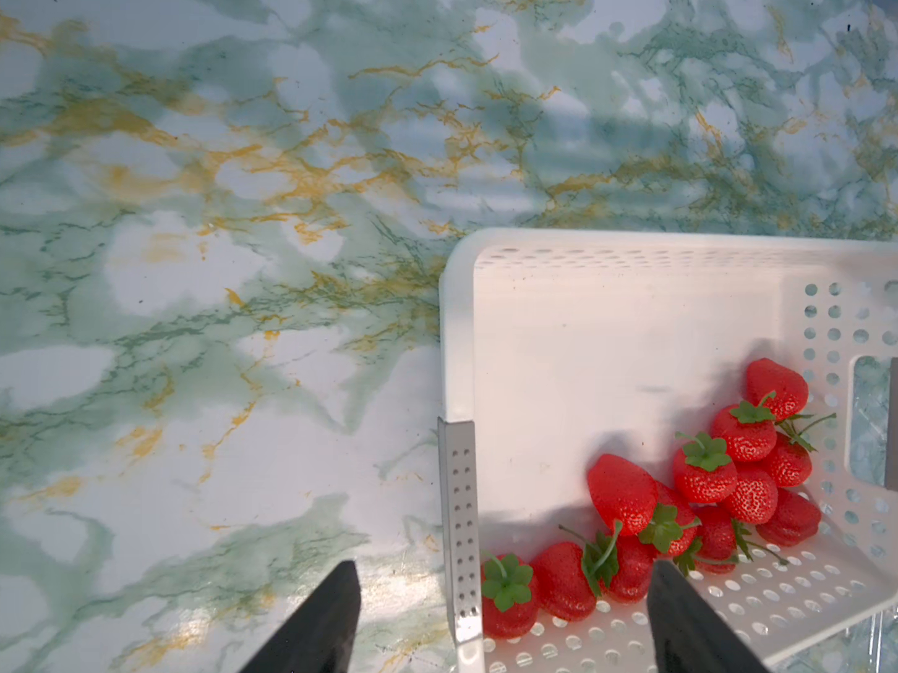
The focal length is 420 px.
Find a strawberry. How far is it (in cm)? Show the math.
Pixel: (622, 487)
Endpoints: (605, 523), (635, 464)
Apparent size = sqrt((635 - 605)^2 + (523 - 464)^2) = 66 px
True size: about 3.9 cm
Depth = focal length * true size / apparent size = 420 * 3.9 / 66 = 24.8 cm
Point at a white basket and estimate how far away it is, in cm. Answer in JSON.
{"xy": [606, 333], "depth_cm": 26.8}
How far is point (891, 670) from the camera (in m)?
0.42
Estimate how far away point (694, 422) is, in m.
0.30
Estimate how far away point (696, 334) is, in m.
0.29
